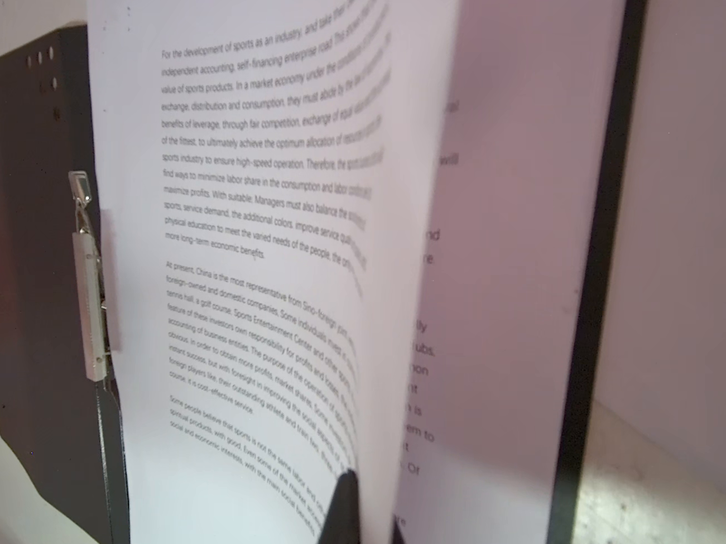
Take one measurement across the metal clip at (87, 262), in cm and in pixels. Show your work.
Actual size ≈ 10.5 cm
Edge pixels: (80, 171), (98, 380)
Size in the image = √((98 - 80)² + (380 - 171)²) = 210 px
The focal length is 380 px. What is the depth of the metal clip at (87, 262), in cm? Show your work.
Distance from the camera = focal length × actual size / size in the image = 380 × 10.5 / 210 = 19.0 cm
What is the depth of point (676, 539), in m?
0.089
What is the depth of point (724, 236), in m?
0.078
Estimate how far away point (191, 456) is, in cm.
19.4
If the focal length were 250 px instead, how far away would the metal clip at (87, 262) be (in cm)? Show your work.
Distance from the camera = focal length × actual size / size in the image = 250 × 10.5 / 210 = 12.5 cm
